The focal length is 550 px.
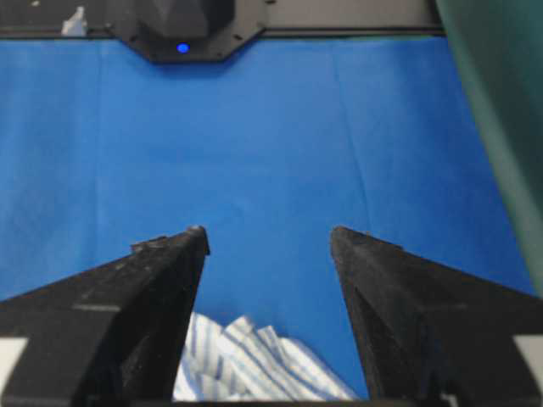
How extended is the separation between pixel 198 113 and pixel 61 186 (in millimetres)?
165

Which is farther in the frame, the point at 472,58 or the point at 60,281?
the point at 472,58

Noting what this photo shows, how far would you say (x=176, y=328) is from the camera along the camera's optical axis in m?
0.127

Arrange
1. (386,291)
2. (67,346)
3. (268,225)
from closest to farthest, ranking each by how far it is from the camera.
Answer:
(67,346) → (386,291) → (268,225)

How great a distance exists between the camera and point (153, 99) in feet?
1.995

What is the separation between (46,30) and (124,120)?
167mm

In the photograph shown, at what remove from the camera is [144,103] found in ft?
1.986

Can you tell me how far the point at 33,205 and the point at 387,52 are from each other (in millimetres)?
436

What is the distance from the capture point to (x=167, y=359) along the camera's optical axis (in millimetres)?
121

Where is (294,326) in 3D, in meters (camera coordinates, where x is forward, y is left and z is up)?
(0.505, -0.025, -0.106)

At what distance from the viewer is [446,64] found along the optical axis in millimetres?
665

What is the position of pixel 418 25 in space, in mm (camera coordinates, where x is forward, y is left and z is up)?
(689, -189, 233)

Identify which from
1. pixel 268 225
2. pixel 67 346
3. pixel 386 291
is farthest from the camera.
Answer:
pixel 268 225

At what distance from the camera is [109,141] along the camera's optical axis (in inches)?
22.69

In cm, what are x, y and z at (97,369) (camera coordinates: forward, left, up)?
(7.8, 2.4, -2.2)

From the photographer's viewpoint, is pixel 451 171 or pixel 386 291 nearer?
pixel 386 291

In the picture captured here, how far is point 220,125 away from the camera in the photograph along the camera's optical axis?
1.968 ft

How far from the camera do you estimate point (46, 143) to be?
1.860 ft

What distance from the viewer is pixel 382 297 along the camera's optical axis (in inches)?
4.38

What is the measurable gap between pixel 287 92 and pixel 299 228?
0.172 meters

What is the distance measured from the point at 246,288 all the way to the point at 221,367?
0.079m

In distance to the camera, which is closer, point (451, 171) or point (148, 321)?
point (148, 321)

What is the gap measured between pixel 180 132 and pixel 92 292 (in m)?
0.508
